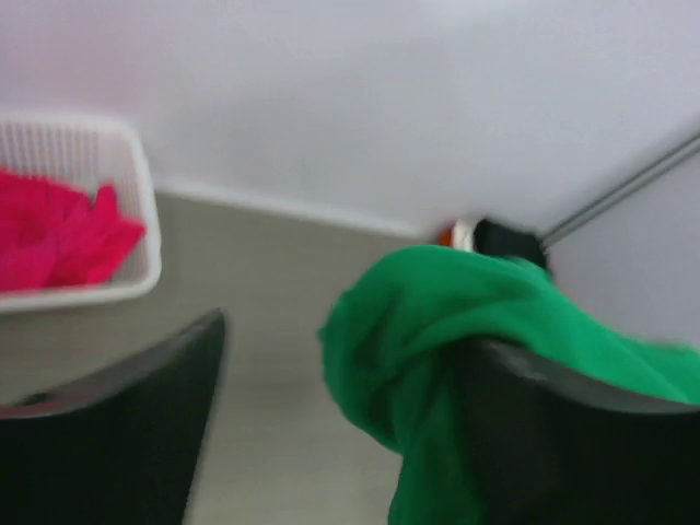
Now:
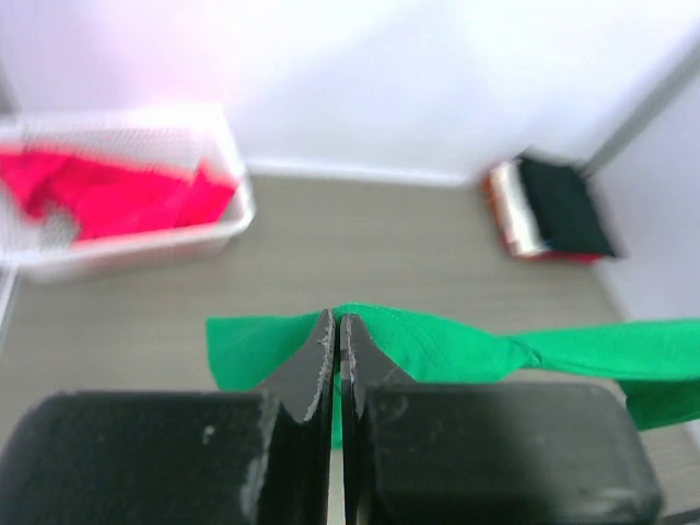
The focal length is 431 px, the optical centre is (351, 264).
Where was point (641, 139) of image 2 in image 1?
[602, 224]
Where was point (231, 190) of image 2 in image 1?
[136, 234]
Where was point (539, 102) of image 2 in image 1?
[512, 171]
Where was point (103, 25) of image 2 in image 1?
out of view
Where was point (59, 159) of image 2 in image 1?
out of view
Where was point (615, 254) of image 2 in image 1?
hidden
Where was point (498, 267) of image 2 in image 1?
hidden
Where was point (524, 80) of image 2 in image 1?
[502, 148]
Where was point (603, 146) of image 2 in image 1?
[563, 220]
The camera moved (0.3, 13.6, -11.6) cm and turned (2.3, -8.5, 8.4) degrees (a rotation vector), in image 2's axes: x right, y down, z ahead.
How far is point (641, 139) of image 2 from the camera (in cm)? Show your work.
Match in image 1: (602, 224)
Lens distortion: small
Corrected for the turn = (602, 224) rotated by (-2.3, 8.5, -8.4) degrees = (686, 193)
Disparity in y = 193 - 139 = 54 px
Pixels from centre = 193 - 264 = -71 px
Depth = (focal length × move down - pixels from centre × move ahead) / disparity = (431 × 13.6 - (-71) × (-11.6)) / 54 = (5861.6 - 823.6) / 54 = 5038 / 54 = 93.3 cm
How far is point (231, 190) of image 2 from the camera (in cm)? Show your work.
Match in image 1: (136, 234)
Lens distortion: small
Corrected for the turn = (136, 234) rotated by (-2.3, 8.5, -8.4) degrees = (210, 278)
Disparity in y = 278 - 190 = 88 px
Pixels from centre = 278 - 264 = 14 px
Depth = (focal length × move down - pixels from centre × move ahead) / disparity = (431 × 13.6 - 14 × (-11.6)) / 88 = (5861.6 - (-162.4)) / 88 = 6024 / 88 = 68.5 cm
